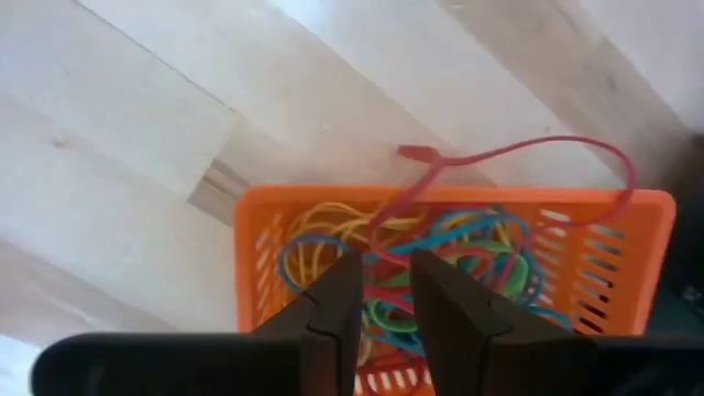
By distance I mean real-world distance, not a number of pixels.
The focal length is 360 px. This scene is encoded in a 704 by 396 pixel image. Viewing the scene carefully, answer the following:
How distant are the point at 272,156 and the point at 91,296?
0.327 ft

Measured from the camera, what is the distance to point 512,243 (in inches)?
6.32

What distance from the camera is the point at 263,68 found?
14.6 cm

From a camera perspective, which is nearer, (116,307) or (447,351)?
(447,351)

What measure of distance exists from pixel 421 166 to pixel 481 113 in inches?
1.46

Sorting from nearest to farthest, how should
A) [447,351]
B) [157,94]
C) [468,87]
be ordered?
[447,351], [157,94], [468,87]

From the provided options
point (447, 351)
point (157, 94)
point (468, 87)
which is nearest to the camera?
point (447, 351)

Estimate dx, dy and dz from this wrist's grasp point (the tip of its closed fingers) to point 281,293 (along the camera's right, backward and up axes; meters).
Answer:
(-0.042, -0.045, -0.021)

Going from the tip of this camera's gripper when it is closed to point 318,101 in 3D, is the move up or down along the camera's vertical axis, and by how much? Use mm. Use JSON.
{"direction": "up", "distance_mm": 60}

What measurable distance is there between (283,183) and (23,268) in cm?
11.2

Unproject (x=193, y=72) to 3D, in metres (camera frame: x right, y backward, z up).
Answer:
(-0.064, -0.142, 0.051)

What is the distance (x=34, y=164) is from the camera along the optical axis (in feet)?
0.46

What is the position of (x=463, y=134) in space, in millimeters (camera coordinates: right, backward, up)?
(51, -168, 31)

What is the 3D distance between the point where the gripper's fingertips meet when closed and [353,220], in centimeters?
4.6

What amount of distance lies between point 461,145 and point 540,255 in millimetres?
68

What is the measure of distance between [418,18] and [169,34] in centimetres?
10.0

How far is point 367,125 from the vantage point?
0.16 meters

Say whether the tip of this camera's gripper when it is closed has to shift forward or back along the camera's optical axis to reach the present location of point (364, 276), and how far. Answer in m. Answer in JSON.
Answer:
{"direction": "forward", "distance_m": 0.042}

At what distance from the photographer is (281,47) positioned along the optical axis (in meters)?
0.14

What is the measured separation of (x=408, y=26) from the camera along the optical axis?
0.15 meters

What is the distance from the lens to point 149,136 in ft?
0.47

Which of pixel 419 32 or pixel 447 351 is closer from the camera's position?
pixel 447 351

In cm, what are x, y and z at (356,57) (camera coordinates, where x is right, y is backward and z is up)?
(0.1, -15.1, 6.0)

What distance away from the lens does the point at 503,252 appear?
15.7cm

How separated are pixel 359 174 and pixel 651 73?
156 millimetres

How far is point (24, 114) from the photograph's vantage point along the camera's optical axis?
0.443ft

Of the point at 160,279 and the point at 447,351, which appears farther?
the point at 160,279
